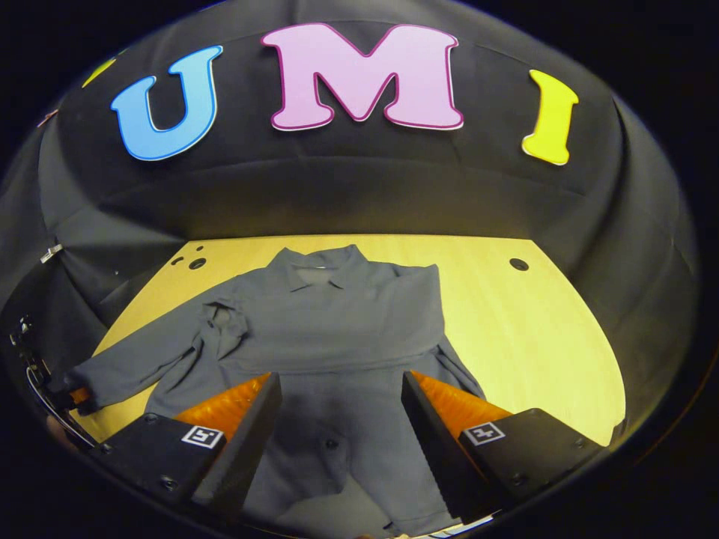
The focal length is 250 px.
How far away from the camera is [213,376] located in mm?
259

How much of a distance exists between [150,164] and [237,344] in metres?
0.53

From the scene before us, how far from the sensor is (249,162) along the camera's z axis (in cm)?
41.1

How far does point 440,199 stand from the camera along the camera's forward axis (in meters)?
0.51

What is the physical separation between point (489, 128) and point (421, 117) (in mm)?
151

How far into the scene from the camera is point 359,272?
0.47 m

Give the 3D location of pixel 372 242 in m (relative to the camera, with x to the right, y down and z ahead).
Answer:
(0.033, -0.073, 0.580)

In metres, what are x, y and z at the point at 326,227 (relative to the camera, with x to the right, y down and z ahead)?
(-0.081, -0.119, 0.578)

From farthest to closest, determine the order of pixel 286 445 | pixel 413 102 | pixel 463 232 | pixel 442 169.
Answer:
pixel 463 232 > pixel 442 169 > pixel 413 102 > pixel 286 445

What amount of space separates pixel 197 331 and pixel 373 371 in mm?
286

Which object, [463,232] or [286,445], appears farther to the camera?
[463,232]

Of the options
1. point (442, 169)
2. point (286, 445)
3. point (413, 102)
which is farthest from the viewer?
point (442, 169)

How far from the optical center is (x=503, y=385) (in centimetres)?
24.8

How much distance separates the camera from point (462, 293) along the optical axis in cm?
41.7

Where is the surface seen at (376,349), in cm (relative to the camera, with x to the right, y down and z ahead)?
(2.5, 12.5, 31.6)

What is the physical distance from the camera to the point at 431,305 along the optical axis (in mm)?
382

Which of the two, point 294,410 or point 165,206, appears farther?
point 165,206

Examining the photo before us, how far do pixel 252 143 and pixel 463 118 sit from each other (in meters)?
0.41

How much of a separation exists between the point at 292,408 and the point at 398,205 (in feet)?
1.60

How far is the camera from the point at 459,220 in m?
0.56

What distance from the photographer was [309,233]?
1.955 ft

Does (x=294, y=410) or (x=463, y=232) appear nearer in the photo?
(x=294, y=410)

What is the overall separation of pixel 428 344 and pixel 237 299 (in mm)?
334
